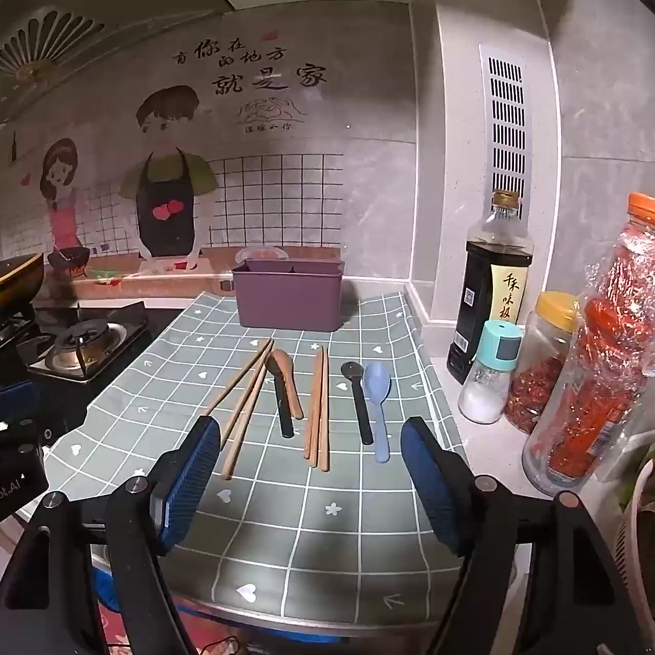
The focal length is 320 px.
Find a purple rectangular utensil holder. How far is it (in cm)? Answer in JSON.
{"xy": [290, 294], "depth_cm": 52.2}
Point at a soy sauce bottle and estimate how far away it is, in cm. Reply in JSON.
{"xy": [500, 245], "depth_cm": 31.1}
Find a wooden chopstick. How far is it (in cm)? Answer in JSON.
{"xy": [261, 372], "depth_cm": 43.2}
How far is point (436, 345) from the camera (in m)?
0.463
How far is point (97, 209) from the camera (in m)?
0.630
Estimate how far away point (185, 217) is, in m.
0.626
